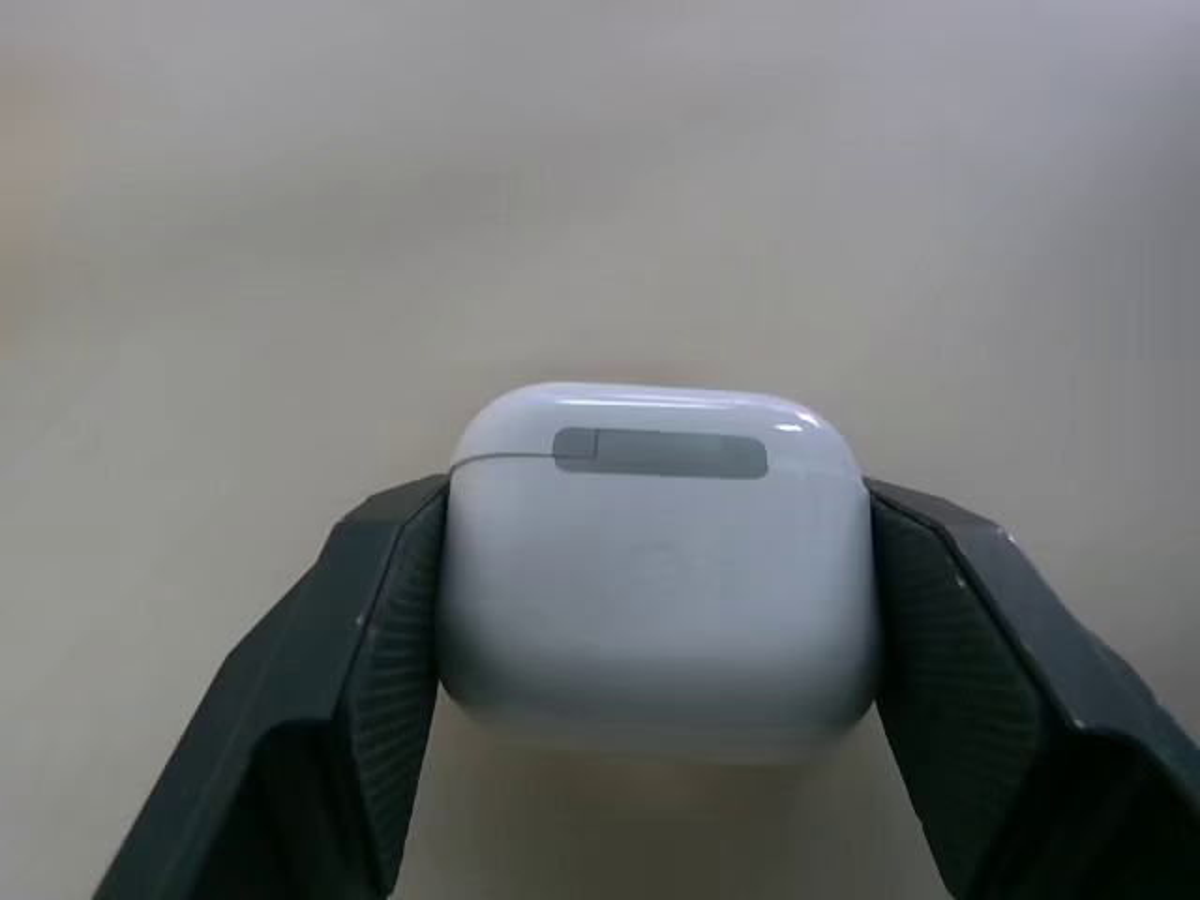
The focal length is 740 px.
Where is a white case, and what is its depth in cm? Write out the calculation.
Pixel: (660, 582)
Edge pixels: (444, 557), (872, 586)
Size in pixels = √((872 - 444)² + (586 - 557)²) = 429 px
Actual size ≈ 4.9 cm
Depth = focal length · actual size / size in pixels = 740 · 4.9 / 429 = 8.5 cm
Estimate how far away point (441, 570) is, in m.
0.085
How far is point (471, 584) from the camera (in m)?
0.082
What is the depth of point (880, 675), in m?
0.082
